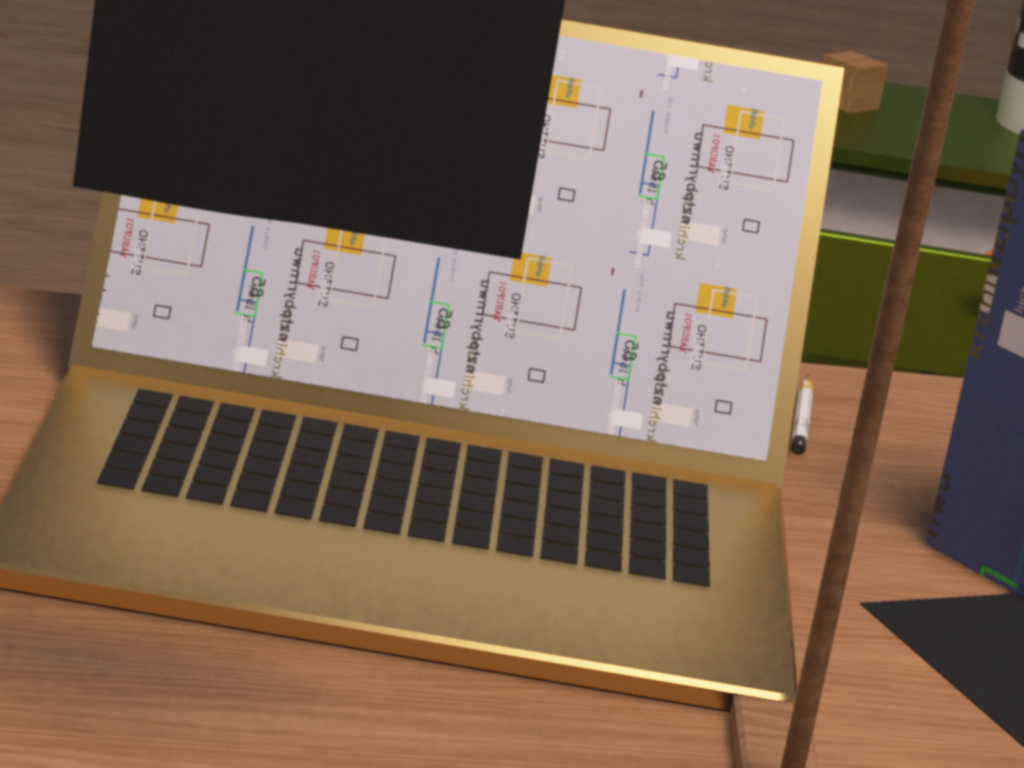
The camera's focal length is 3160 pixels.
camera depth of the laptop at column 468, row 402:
5 feet.
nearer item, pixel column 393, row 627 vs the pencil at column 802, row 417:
Pixel column 393, row 627.
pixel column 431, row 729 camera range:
4 feet.
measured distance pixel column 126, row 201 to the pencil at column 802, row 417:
1 foot.
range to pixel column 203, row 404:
5 feet.
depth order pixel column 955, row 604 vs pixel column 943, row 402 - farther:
Pixel column 943, row 402.
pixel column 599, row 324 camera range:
5 feet.
